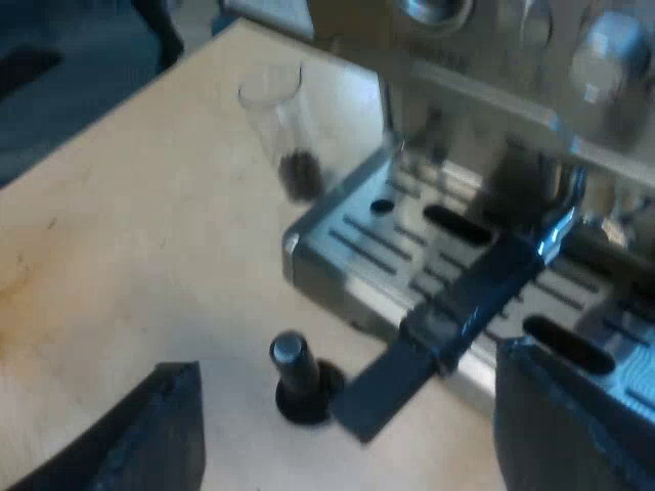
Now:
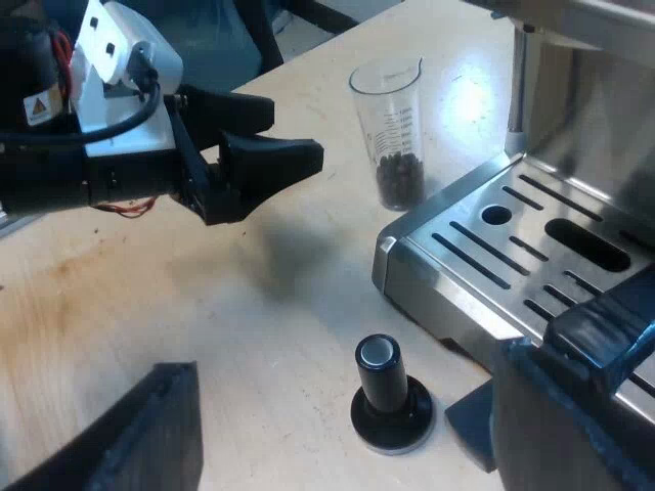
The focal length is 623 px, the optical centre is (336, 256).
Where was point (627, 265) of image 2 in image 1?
[490, 240]
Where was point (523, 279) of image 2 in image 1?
[407, 265]
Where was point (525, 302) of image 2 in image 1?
[409, 284]
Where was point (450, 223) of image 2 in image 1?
[343, 218]
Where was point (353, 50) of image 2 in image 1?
[244, 47]
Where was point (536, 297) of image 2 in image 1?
[418, 279]
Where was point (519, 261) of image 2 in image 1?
[402, 248]
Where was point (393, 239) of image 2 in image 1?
[295, 240]
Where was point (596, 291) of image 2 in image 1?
[463, 266]
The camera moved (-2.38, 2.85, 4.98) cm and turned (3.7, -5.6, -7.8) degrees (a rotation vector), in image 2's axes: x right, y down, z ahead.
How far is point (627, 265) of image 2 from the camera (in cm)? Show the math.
In image 1: (490, 240)
Lens distortion: small
Corrected for the turn = (490, 240) rotated by (-3.7, 5.6, 7.8) degrees = (555, 306)
Disparity in x = 555 - 627 = -72 px
Pixels from centre = 555 - 336 = 219 px
Depth = (focal length * move right - pixels from centre * move ahead) / disparity = (623 * (-2.38) - 219 * 4.98) / (-72) = (-1482.74 - 1090.62) / (-72) = -2573.36 / (-72) = 35.7 cm
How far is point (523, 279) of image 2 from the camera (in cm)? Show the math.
In image 1: (407, 265)
Lens distortion: small
Corrected for the turn = (407, 265) rotated by (-3.7, 5.6, 7.8) degrees = (465, 320)
Disparity in x = 465 - 523 = -58 px
Pixels from centre = 465 - 336 = 129 px
Depth = (focal length * move right - pixels from centre * move ahead) / disparity = (623 * (-2.38) - 129 * 4.98) / (-58) = (-1482.74 - 642.42) / (-58) = -2125.16 / (-58) = 36.6 cm
